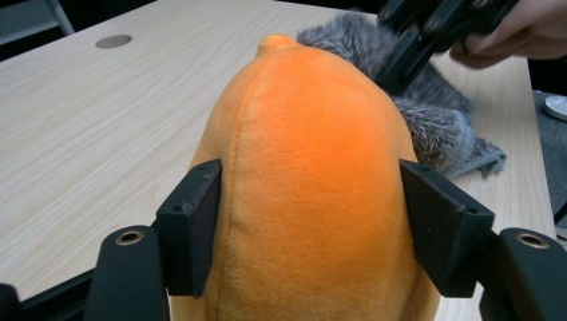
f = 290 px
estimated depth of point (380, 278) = 7.8 cm
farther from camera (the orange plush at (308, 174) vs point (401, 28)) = point (401, 28)
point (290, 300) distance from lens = 7.3 cm
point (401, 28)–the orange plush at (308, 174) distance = 14.9 cm
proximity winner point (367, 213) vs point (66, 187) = point (367, 213)
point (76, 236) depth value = 19.0 cm
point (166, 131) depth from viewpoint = 26.5 cm
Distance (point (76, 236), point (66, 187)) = 5.1 cm
